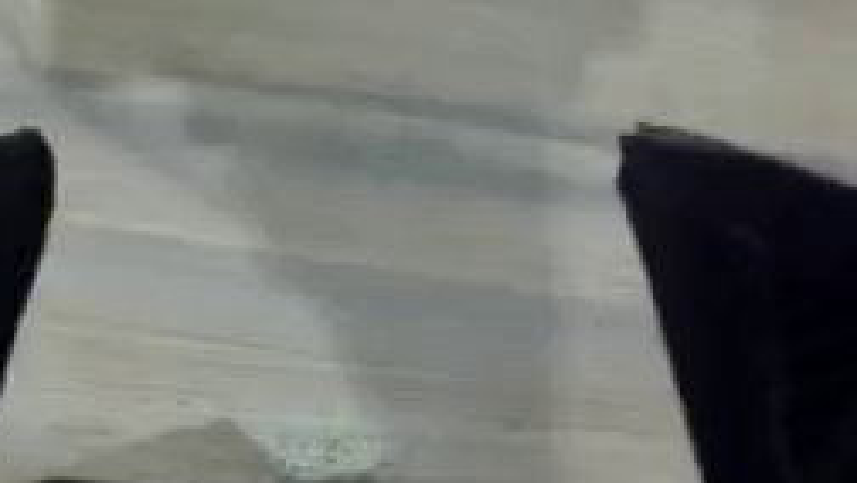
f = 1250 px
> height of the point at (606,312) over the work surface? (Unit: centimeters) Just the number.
0.0
